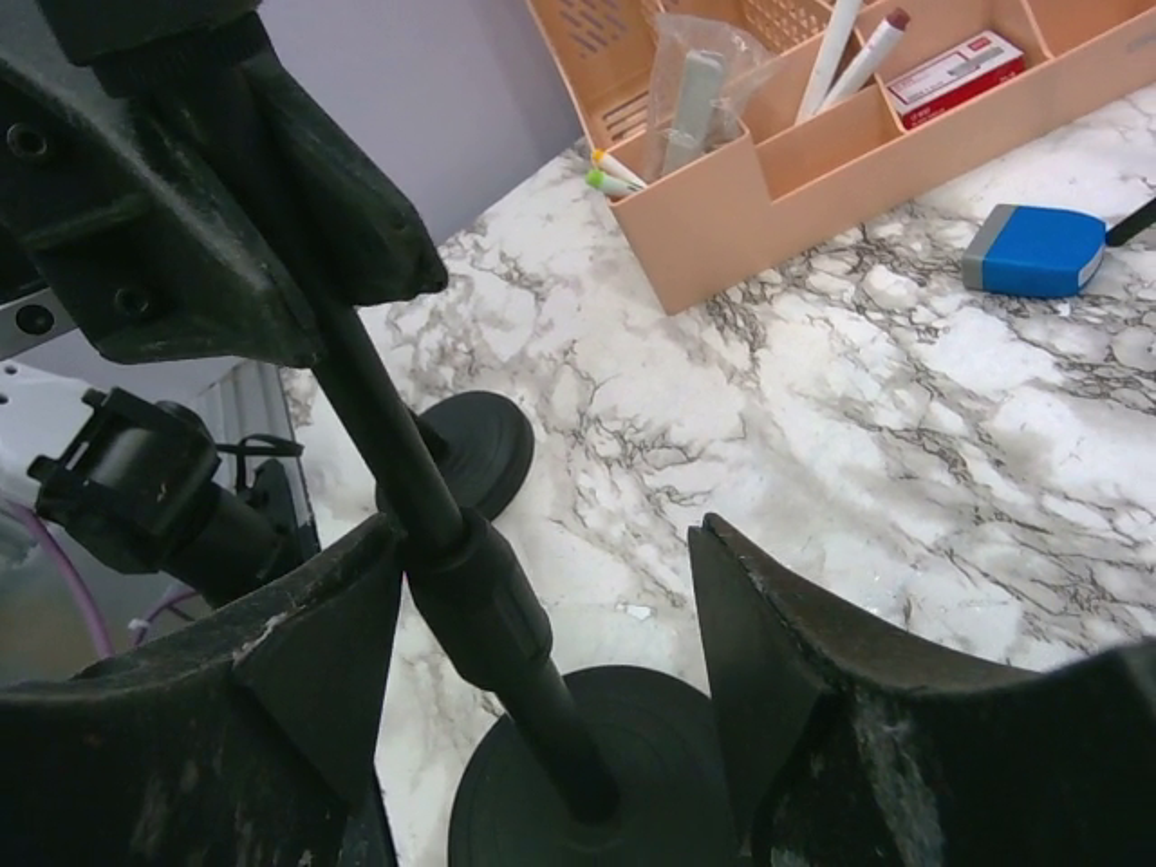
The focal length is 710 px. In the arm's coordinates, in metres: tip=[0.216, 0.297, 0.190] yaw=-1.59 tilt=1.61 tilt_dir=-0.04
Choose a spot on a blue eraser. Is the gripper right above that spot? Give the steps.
Blue eraser: at (1034, 250)
Spot straight below the gripper: (555, 531)
Gap right in the image ≈ 0.173 m
Gap up in the image ≈ 0.202 m
Image right, in the arm's axes = (cos(yaw), sin(yaw)) = (cos(-1.59), sin(-1.59)) = (-0.019, -1.000)
Image up, in the arm's axes = (-sin(yaw), cos(yaw)) = (1.000, -0.019)
Move = gap right · image right + gap up · image up = 0.173 · (-0.019, -1.000) + 0.202 · (1.000, -0.019) = (0.199, -0.177) m
Goal = tip + move = (0.216, 0.297) + (0.199, -0.177) = (0.415, 0.120) m
Distance to move = √(0.199² + (-0.177)²) = 0.266 m
Lined up (within 0.02 m)? 0.266 ≥ 0.02, so no
